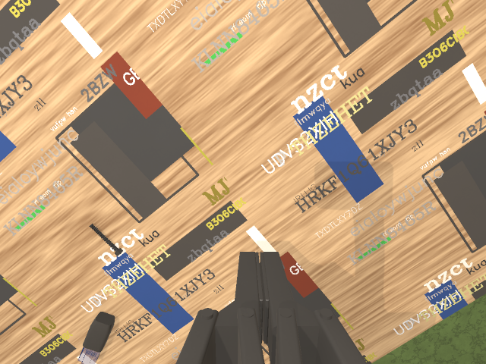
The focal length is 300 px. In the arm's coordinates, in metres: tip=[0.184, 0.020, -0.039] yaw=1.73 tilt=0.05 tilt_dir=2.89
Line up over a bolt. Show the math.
Bolt: at (107, 240)
Where the gripper would land: (254, 239)
Gap right in the image ~ -0.093 m
Gap up in the image ~ 0.001 m
Image right, in the arm's axes = (cos(yaw), sin(yaw)) = (cos(1.73), sin(1.73)) = (-0.159, 0.987)
Image up, in the arm's axes = (-sin(yaw), cos(yaw)) = (-0.987, -0.159)
Move = gap right * image right + gap up * image up = -0.093 * (-0.159, 0.987) + 0.001 * (-0.987, -0.159) = (0.014, -0.092) m
New position = tip + move = (0.184, 0.020) + (0.014, -0.092) = (0.198, -0.072) m
Distance to move = sqrt(0.014**2 + (-0.092)**2) = 0.093 m
Lined up before the move (within 0.02 m)? 0.093 >= 0.02, so no
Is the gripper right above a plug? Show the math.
Plug: at (96, 337)
Where the gripper would land: (254, 239)
Gap right in the image ~ -0.105 m
Gap up in the image ~ -0.066 m
Image right, in the arm's axes = (cos(yaw), sin(yaw)) = (cos(1.73), sin(1.73)) = (-0.159, 0.987)
Image up, in the arm's axes = (-sin(yaw), cos(yaw)) = (-0.987, -0.159)
Move = gap right * image right + gap up * image up = -0.105 * (-0.159, 0.987) + (-0.066) * (-0.987, -0.159) = (0.082, -0.093) m
New position = tip + move = (0.184, 0.020) + (0.082, -0.093) = (0.266, -0.073) m
Distance to move = sqrt(0.082**2 + (-0.093)**2) = 0.124 m
Lined up (within 0.02 m)? 0.124 >= 0.02, so no
